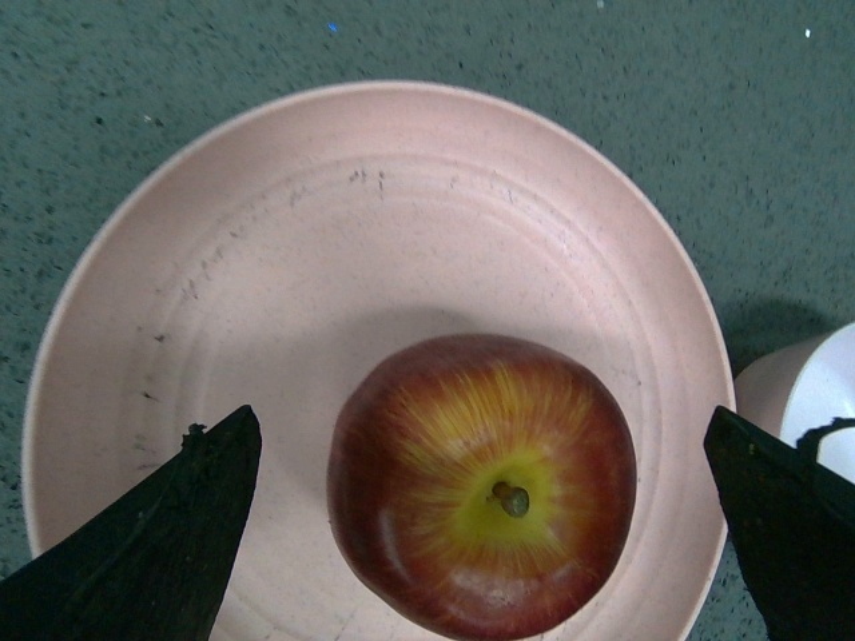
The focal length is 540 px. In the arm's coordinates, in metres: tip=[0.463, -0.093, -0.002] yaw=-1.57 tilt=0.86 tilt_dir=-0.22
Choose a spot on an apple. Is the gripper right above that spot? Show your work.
Apple: at (482, 468)
Going straight down, the gripper lands at: (456, 433)
Gap right in the image ≈ 0.007 m
Gap up in the image ≈ -0.007 m
Image right, in the arm's axes = (cos(yaw), sin(yaw)) = (cos(-1.57), sin(-1.57)) = (0.001, -1.000)
Image up, in the arm's axes = (-sin(yaw), cos(yaw)) = (1.000, 0.001)
Move = gap right × image right + gap up × image up = 0.007 × (0.001, -1.000) + (-0.007) × (1.000, 0.001) = (-0.007, -0.007) m
Goal = tip + move = (0.463, -0.093) + (-0.007, -0.007) = (0.456, -0.100) m
Length of the move = √((-0.007)² + (-0.007)²) = 0.010 m
Lined up (within 0.02 m)? 0.010 < 0.02, so yes
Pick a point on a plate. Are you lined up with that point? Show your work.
Plate: at (349, 223)
Going straight down, the gripper lands at: (456, 433)
Gap right in the image ≈ -0.020 m
Gap up in the image ≈ 0.078 m
Image right, in the arm's axes = (cos(yaw), sin(yaw)) = (cos(-1.57), sin(-1.57)) = (0.001, -1.000)
Image up, in the arm's axes = (-sin(yaw), cos(yaw)) = (1.000, 0.001)
Move = gap right × image right + gap up × image up = -0.020 × (0.001, -1.000) + 0.078 × (1.000, 0.001) = (0.078, 0.020) m
Goal = tip + move = (0.463, -0.093) + (0.078, 0.020) = (0.541, -0.073) m
Length of the move = √(0.078² + 0.020²) = 0.081 m
Lined up (within 0.02 m)? 0.081 ≥ 0.02, so no
